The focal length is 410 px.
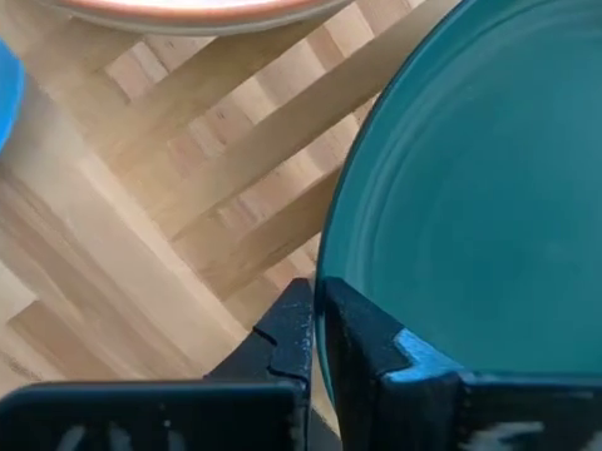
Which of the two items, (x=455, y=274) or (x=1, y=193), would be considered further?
(x=1, y=193)

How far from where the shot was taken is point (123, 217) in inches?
11.42

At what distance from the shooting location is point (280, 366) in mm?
61

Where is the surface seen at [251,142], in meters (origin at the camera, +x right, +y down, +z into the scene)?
(-0.016, -0.027, 0.129)

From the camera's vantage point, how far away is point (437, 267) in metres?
0.140

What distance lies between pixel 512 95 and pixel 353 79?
4.9cm

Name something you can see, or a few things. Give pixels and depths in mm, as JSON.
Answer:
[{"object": "dark green plate", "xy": [523, 201], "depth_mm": 139}]

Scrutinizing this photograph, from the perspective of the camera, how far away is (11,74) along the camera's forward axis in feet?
0.769

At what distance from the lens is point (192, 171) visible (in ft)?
0.418

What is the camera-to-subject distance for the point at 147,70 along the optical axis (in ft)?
0.386

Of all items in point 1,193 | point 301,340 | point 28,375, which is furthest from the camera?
point 28,375

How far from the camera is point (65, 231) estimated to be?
283 mm

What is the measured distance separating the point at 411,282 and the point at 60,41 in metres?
0.130

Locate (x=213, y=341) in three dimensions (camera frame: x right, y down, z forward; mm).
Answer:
(-72, 95, 330)

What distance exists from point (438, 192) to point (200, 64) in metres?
0.084

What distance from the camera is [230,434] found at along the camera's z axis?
35mm

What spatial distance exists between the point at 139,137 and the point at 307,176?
19.9 cm

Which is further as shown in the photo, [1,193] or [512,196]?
[1,193]
